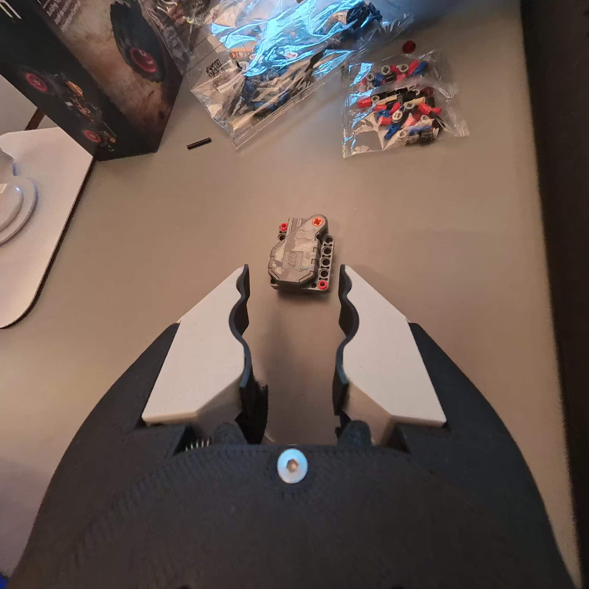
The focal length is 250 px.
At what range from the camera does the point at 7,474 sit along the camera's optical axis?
0.567 feet

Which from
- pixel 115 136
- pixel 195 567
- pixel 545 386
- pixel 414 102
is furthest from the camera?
pixel 115 136

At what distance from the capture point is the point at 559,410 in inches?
5.06

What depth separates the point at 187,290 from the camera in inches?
7.56

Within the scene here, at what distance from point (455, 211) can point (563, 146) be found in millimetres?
71

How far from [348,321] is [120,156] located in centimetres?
28.8

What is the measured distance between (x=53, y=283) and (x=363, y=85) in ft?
1.06

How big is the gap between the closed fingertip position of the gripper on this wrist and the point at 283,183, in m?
0.09

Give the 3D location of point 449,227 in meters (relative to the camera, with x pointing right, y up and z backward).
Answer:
(0.105, 0.045, -0.168)

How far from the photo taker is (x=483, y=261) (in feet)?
0.52

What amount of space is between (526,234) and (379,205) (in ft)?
0.30

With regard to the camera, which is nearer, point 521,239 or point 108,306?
point 521,239

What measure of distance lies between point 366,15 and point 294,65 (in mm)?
88

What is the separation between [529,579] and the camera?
0.04 metres

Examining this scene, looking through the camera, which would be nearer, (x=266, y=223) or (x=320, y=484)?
(x=320, y=484)

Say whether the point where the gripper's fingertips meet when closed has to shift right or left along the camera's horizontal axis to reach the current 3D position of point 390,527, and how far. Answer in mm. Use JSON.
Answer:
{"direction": "right", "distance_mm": 16}

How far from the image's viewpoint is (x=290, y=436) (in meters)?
0.15

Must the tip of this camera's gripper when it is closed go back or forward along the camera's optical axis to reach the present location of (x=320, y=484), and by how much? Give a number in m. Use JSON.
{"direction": "back", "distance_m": 0.105}

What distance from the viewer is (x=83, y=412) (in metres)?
0.18

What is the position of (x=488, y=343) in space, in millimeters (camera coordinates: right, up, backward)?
(113, -28, -144)

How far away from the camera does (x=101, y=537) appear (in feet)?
0.13

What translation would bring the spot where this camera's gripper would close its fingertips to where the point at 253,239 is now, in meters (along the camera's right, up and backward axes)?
(-0.033, 0.028, -0.043)

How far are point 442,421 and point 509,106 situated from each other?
0.818ft

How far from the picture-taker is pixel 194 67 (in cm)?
23.8

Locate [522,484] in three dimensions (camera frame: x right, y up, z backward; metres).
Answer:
(0.046, -0.038, -0.050)

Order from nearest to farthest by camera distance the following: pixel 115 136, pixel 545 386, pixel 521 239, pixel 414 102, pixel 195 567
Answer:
pixel 195 567
pixel 545 386
pixel 521 239
pixel 414 102
pixel 115 136

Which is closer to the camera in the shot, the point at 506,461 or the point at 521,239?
the point at 506,461
